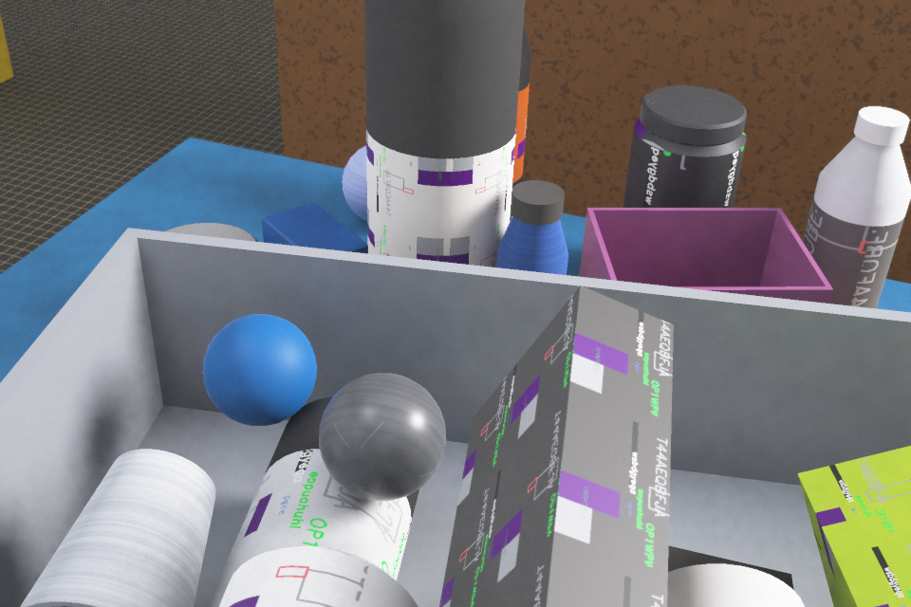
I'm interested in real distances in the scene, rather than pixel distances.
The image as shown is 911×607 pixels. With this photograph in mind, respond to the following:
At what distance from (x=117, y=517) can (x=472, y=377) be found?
8.98 inches

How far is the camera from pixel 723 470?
1.971 ft

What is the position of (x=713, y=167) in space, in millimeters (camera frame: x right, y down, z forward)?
(168, -89, 688)

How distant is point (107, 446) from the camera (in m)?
0.56

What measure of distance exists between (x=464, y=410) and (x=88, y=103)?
9.331ft

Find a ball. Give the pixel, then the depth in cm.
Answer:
[259,370], 50.8 cm

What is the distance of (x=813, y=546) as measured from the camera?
22.04 inches

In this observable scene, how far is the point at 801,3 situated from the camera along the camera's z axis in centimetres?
89.4

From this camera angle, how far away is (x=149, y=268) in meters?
0.58

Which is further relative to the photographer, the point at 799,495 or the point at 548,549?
the point at 799,495

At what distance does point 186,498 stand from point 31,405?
0.313 ft

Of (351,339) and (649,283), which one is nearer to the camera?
(351,339)

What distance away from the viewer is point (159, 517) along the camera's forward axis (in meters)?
0.42

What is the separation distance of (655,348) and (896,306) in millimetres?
468

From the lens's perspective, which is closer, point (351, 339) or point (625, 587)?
point (625, 587)

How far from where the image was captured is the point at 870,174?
2.161 ft

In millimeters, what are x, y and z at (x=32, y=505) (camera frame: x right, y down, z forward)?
(-195, 93, 489)

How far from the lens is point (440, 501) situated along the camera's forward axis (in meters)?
0.58
